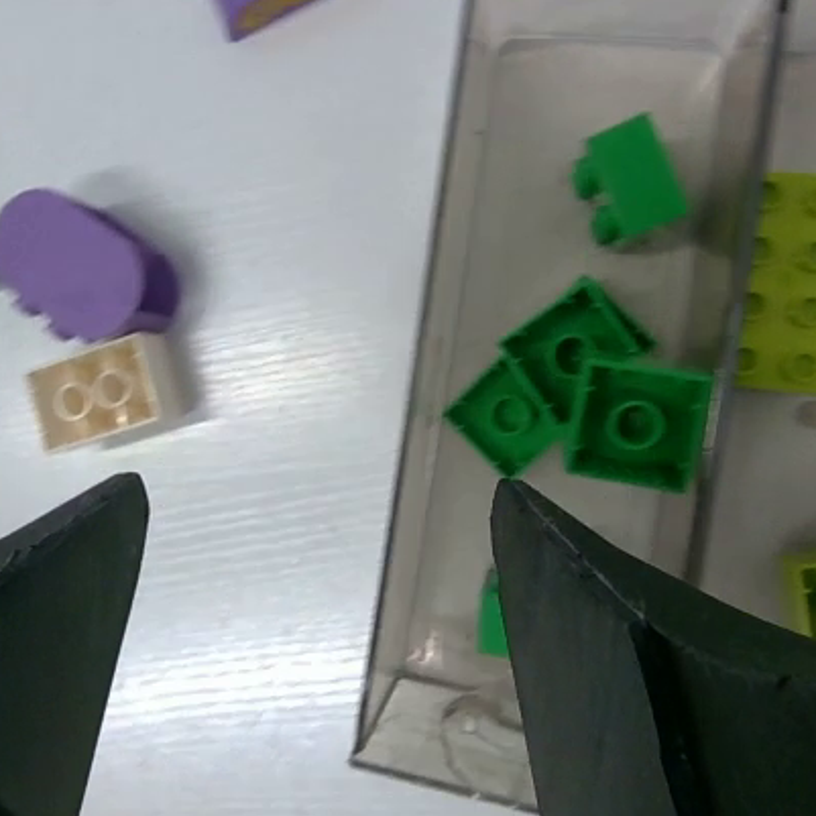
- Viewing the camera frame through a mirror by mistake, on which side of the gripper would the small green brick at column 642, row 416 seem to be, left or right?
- left
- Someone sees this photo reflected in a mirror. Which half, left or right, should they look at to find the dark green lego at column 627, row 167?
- left
